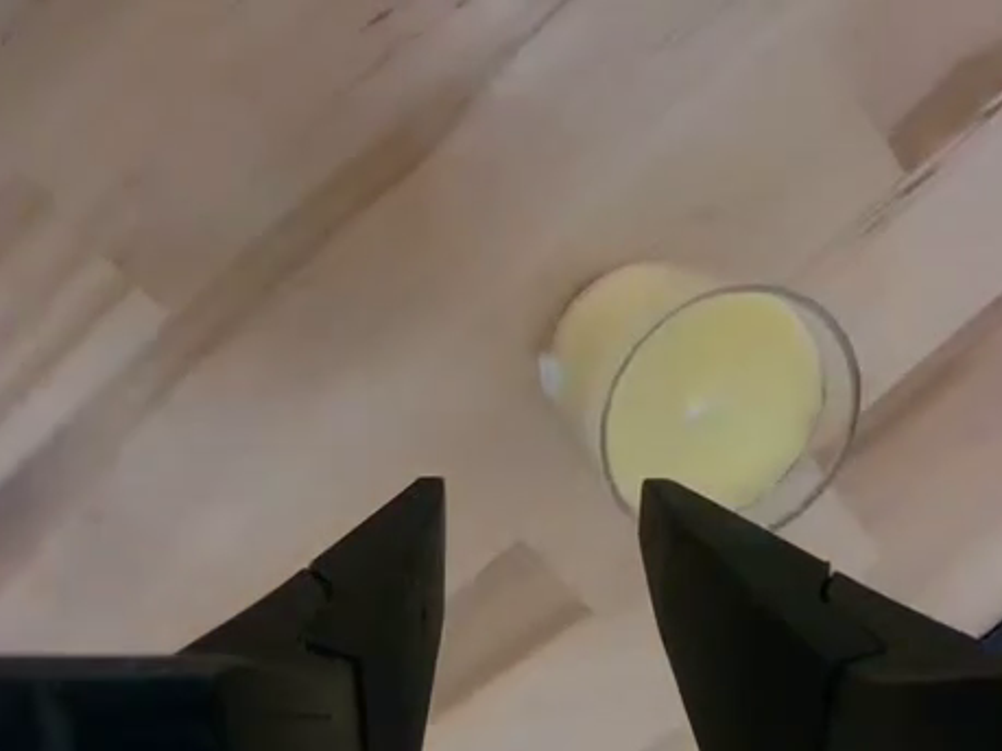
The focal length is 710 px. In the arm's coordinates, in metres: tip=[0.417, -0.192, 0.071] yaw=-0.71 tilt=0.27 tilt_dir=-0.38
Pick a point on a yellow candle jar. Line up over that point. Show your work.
Yellow candle jar: pixel (712, 396)
Where the gripper would land: (454, 407)
Gap right in the picture ≈ 0.039 m
Gap up in the picture ≈ 0.011 m
Picture right, in the arm's axes = (cos(yaw), sin(yaw)) = (cos(-0.71), sin(-0.71)) = (0.758, -0.652)
Picture up, in the arm's axes = (-sin(yaw), cos(yaw)) = (0.652, 0.758)
Move = gap right · picture right + gap up · picture up = 0.039 · (0.758, -0.652) + 0.011 · (0.652, 0.758) = (0.037, -0.017) m
New position = tip + move = (0.417, -0.192) + (0.037, -0.017) = (0.454, -0.209) m
Distance to move = √(0.037² + (-0.017)²) = 0.041 m
Lined up to begin with (within 0.02 m)? 0.041 ≥ 0.02, so no
